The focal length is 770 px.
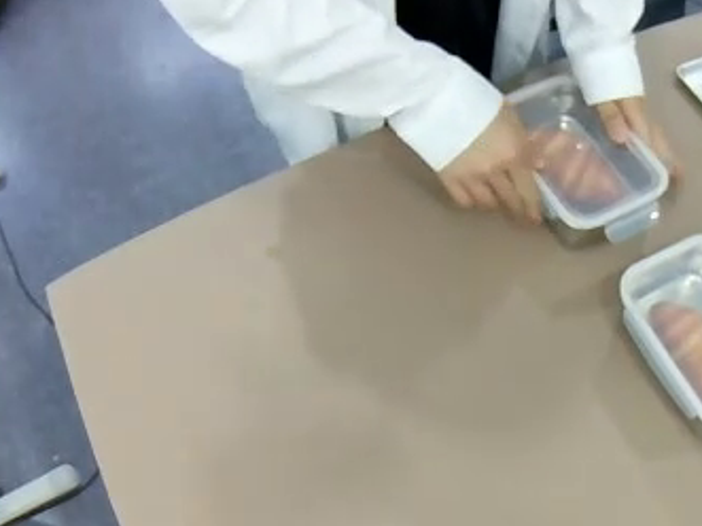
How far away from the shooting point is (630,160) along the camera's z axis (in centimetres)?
81.0

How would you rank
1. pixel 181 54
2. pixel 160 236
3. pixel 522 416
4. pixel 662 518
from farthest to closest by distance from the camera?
pixel 181 54 > pixel 160 236 > pixel 522 416 > pixel 662 518

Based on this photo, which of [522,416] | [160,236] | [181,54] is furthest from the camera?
[181,54]

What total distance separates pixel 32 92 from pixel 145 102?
0.442m

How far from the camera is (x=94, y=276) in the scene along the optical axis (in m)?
0.846

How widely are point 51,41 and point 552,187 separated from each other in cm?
214.6

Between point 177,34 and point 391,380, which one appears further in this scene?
point 177,34

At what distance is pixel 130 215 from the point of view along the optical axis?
2011 mm

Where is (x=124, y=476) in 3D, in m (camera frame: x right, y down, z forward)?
(-0.231, 0.205, 0.727)

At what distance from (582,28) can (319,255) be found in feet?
1.249

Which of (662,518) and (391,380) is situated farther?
(391,380)

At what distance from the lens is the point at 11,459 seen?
170.5 cm

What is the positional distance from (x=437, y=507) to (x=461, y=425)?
8.3 cm

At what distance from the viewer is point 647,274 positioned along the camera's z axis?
722 millimetres

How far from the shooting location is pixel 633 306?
69.1 cm

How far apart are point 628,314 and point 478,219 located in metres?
0.204

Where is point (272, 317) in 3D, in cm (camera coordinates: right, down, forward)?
(-8.1, 5.4, 78.8)

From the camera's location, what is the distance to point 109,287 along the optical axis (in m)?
0.836

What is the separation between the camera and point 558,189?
83.2 cm

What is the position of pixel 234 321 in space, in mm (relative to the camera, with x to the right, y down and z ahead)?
(-121, 59, 792)

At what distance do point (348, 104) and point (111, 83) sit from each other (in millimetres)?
1771

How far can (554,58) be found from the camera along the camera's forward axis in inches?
41.17

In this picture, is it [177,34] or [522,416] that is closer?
[522,416]
